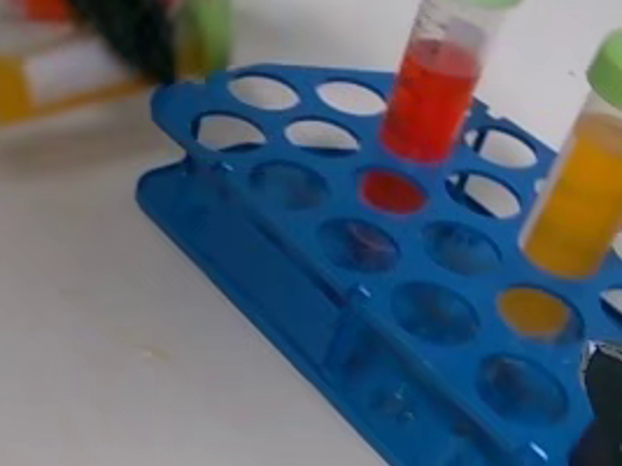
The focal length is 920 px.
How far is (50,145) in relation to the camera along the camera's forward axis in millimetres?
371

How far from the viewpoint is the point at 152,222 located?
0.35 metres

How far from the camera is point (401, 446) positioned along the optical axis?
0.900 feet

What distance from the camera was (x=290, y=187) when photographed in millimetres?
322

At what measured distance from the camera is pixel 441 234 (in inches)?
12.52

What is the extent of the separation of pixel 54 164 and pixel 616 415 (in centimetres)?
29.9

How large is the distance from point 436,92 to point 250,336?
0.10 m

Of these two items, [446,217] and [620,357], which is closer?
[620,357]

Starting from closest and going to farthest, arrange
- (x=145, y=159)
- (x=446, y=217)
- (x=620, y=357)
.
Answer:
(x=620, y=357) → (x=446, y=217) → (x=145, y=159)

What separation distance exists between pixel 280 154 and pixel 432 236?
59 mm

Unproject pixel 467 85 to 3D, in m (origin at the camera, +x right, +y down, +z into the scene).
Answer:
(0.052, -0.049, 0.327)

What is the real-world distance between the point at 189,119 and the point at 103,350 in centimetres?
8.8

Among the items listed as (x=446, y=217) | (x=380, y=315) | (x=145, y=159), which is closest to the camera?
(x=380, y=315)

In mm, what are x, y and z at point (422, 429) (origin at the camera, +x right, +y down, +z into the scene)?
(32, 57, 270)

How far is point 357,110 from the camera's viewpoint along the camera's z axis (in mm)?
437

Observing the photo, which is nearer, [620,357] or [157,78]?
[620,357]

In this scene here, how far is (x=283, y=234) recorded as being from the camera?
29.6cm

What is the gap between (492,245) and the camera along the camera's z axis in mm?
315

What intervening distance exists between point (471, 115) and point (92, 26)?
0.15 meters

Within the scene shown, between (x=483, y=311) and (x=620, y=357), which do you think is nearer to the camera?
(x=620, y=357)

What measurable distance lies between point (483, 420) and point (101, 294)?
14.0cm

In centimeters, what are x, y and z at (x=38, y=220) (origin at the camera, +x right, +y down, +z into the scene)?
(-10.1, -0.5, 33.7)

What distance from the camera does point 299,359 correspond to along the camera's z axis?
11.75 inches
